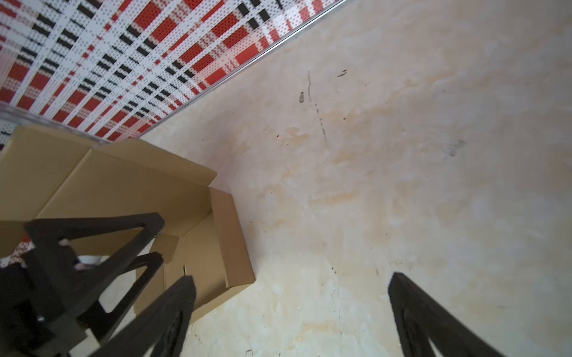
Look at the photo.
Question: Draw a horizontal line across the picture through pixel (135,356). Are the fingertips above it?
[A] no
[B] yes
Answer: [B]

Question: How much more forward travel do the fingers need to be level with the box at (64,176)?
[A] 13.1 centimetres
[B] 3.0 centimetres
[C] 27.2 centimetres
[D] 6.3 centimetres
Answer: [A]

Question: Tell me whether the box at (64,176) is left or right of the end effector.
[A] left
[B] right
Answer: [A]

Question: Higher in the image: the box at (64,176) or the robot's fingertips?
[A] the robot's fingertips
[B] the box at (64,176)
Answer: [B]

